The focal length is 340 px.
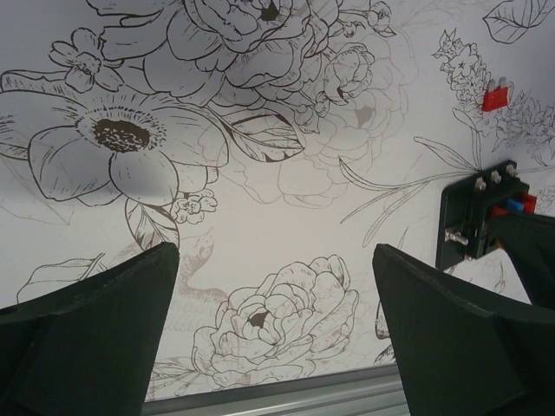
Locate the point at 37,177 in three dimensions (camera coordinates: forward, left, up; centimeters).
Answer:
(14.7, 10.5, 1.4)

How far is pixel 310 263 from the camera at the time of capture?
0.773 feet

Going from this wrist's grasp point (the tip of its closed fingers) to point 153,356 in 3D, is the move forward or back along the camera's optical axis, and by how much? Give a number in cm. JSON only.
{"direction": "back", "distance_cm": 2.6}

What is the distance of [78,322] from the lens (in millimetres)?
76

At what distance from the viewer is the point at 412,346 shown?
4.23 inches

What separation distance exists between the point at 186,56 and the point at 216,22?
0.020 m

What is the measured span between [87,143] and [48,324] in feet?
0.344

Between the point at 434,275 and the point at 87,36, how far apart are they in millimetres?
153

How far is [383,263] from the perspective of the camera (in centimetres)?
13.6

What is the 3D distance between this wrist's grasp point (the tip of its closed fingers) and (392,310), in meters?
0.058

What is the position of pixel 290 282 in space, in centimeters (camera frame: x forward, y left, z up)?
(23.7, -0.9, -5.1)

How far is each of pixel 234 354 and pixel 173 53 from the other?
0.673 feet

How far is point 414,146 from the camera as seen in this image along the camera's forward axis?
223mm

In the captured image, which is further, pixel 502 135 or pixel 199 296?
pixel 502 135

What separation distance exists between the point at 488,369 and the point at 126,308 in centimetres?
9.4

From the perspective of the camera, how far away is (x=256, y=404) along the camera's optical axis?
294 mm

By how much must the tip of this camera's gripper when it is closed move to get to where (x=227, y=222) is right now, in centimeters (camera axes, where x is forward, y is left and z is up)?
(4.5, 2.3, 1.0)

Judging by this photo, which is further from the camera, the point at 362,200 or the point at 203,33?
the point at 362,200

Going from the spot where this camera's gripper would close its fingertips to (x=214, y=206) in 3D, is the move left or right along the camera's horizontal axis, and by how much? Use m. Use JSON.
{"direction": "left", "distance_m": 0.029}

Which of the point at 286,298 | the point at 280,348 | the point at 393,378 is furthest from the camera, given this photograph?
the point at 393,378

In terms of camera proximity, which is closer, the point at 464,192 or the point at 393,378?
the point at 464,192

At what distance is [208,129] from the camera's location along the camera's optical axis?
0.166 metres

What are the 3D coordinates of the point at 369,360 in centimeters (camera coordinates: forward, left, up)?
(33.1, -9.0, -14.8)

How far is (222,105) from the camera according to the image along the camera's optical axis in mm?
163

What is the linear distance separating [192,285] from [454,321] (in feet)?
0.518

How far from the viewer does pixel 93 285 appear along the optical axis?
93mm

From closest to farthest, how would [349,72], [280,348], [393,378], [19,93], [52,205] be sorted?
[19,93]
[52,205]
[349,72]
[280,348]
[393,378]
